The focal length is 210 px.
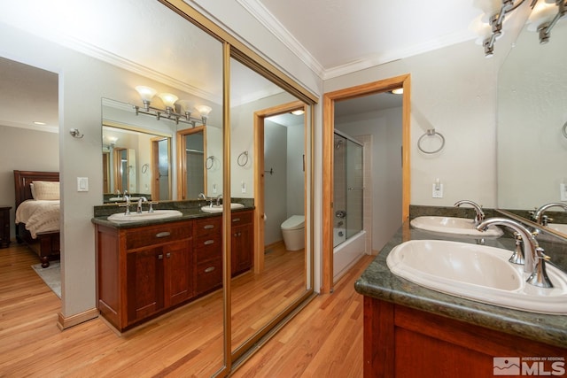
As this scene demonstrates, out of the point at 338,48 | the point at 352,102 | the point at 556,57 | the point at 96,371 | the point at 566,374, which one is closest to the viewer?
the point at 566,374

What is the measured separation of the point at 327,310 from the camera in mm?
2066

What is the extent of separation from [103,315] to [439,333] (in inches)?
89.5

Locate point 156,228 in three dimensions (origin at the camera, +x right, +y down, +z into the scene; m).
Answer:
(-1.01, 0.32, 1.71)

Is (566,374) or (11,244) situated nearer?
(566,374)

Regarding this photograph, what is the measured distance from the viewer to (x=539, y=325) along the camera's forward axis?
0.45 m

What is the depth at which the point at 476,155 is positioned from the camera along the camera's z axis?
1.69 meters

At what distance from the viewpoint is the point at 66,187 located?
1577 millimetres

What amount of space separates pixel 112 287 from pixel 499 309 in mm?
2154

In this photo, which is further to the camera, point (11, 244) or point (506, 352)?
point (11, 244)

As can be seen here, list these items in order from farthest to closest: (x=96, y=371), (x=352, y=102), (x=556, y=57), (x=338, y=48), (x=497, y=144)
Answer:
(x=352, y=102)
(x=338, y=48)
(x=497, y=144)
(x=96, y=371)
(x=556, y=57)

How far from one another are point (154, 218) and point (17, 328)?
112 cm

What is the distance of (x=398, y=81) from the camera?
198 cm

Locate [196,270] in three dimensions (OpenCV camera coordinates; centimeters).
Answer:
(-78, 73, 192)

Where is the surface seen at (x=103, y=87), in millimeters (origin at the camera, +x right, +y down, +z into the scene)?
(-1402, -792, 1666)

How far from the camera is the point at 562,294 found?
53 cm

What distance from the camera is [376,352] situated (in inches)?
26.0

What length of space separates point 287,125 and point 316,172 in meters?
1.49

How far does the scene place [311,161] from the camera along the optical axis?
2363 millimetres

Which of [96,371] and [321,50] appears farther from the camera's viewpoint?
[321,50]

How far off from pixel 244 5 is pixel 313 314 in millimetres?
2512

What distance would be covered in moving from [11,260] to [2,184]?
3.45 ft

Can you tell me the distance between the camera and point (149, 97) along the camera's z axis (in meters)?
1.77
